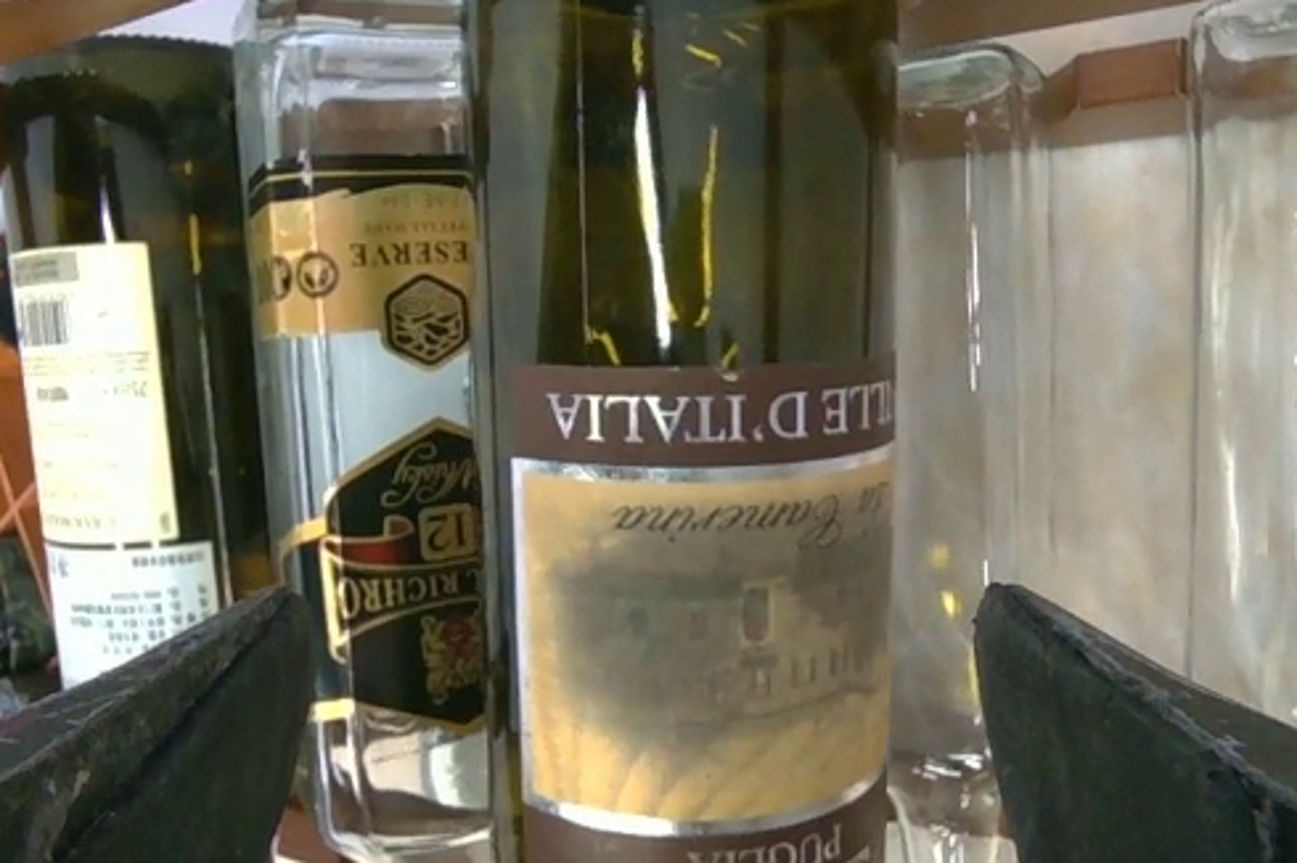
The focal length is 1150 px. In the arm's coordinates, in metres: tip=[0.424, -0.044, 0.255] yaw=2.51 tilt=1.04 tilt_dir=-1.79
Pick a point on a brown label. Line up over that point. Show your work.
Brown label: pixel (771, 414)
Going straight down, the gripper lands at: (763, 588)
Offset right in the picture ≈ 0.003 m
Offset up in the picture ≈ 0.027 m
Picture right, in the arm's axes = (cos(yaw), sin(yaw)) = (cos(2.51), sin(2.51)) = (-0.807, 0.590)
Picture up, in the arm's axes = (-sin(yaw), cos(yaw)) = (-0.590, -0.807)
Move = offset right * picture right + offset up * picture up = 0.003 * (-0.807, 0.590) + 0.027 * (-0.590, -0.807) = (-0.018, -0.020) m
Target = tip + move = (0.424, -0.044) + (-0.018, -0.020) = (0.406, -0.064) m
Length of the move = sqrt((-0.018)^2 + (-0.020)^2) = 0.027 m
Already lined up (within 0.02 m)? 0.027 >= 0.02, so no
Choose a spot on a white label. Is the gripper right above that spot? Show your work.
White label: pixel (78, 281)
Going straight down, the gripper lands at: (763, 588)
Offset right in the picture ≈ -0.201 m
Offset up in the picture ≈ 0.068 m
Picture right, in the arm's axes = (cos(yaw), sin(yaw)) = (cos(2.51), sin(2.51)) = (-0.807, 0.590)
Picture up, in the arm's axes = (-sin(yaw), cos(yaw)) = (-0.590, -0.807)
Move = offset right * picture right + offset up * picture up = -0.201 * (-0.807, 0.590) + 0.068 * (-0.590, -0.807) = (0.122, -0.173) m
Target = tip + move = (0.424, -0.044) + (0.122, -0.173) = (0.546, -0.217) m
Length of the move = sqrt(0.122^2 + (-0.173)^2) = 0.212 m
Lined up (within 0.02 m)? 0.212 >= 0.02, so no
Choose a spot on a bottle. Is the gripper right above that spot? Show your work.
Bottle: pixel (678, 22)
Going straight down, the gripper lands at: (763, 588)
Offset right in the picture ≈ -0.004 m
Offset up in the picture ≈ 0.084 m
Picture right, in the arm's axes = (cos(yaw), sin(yaw)) = (cos(2.51), sin(2.51)) = (-0.807, 0.590)
Picture up, in the arm's axes = (-sin(yaw), cos(yaw)) = (-0.590, -0.807)
Move = offset right * picture right + offset up * picture up = -0.004 * (-0.807, 0.590) + 0.084 * (-0.590, -0.807) = (-0.046, -0.070) m
Target = tip + move = (0.424, -0.044) + (-0.046, -0.070) = (0.378, -0.114) m
Length of the move = sqrt((-0.046)^2 + (-0.070)^2) = 0.084 m
Lined up (within 0.02 m)? 0.084 >= 0.02, so no
